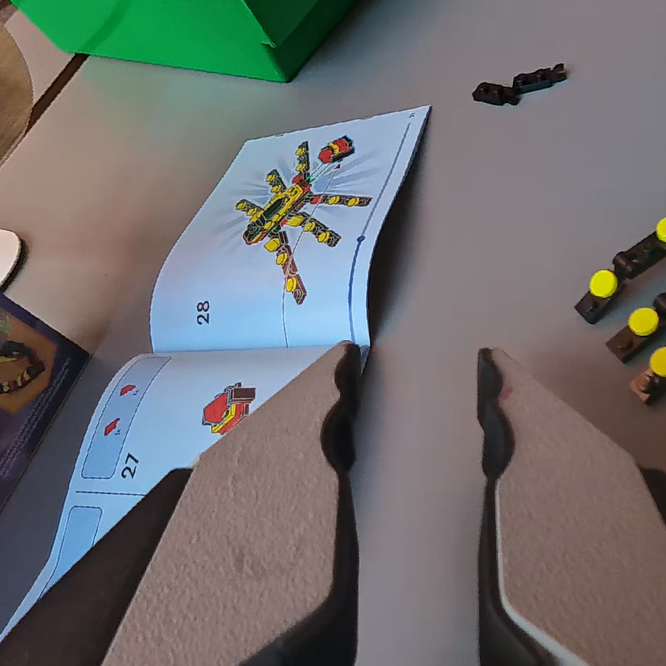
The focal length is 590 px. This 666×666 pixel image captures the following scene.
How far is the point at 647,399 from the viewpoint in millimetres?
155

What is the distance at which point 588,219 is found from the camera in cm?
20.5

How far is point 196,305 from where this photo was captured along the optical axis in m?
0.26

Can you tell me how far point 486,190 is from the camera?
9.31 inches

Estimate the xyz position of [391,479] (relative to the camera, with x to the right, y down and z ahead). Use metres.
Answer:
(0.019, 0.047, 0.183)

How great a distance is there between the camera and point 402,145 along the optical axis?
270mm

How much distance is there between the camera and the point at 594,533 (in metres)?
0.07

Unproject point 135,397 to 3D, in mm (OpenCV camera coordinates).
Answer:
(-72, 26, 236)

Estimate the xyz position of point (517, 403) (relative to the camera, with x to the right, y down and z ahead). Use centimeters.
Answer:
(3.4, 1.3, 10.4)

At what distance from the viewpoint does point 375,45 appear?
0.33 m

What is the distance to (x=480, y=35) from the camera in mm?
295

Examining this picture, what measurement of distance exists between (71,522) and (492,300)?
6.62 inches

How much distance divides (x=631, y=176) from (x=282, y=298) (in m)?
0.14

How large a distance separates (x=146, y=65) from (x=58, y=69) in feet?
0.34

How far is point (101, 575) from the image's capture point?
78 millimetres
